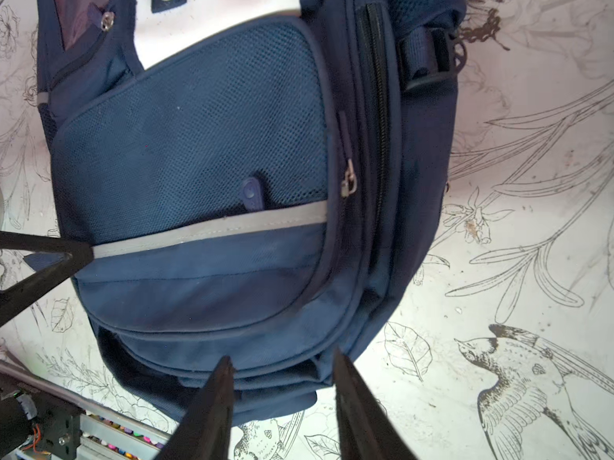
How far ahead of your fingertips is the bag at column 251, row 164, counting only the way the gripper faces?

Roughly 73 mm ahead of the tips.

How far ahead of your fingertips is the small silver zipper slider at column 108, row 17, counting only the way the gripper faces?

Roughly 158 mm ahead of the tips.

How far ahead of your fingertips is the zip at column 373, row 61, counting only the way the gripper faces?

Roughly 92 mm ahead of the tips.

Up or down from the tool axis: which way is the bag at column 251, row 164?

In the tool frame, pointing straight at the bag at column 251, row 164 requires the gripper to move up.

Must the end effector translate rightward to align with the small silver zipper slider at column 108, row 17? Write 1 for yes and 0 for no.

0

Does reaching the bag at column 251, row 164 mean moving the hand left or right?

From what I can see, left.

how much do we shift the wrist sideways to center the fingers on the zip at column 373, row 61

Maybe 49 mm to the right.

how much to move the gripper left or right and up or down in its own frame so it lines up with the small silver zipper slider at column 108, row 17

It's 115 mm to the left and 122 mm up.

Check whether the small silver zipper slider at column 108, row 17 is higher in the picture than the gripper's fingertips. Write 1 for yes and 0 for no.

1.

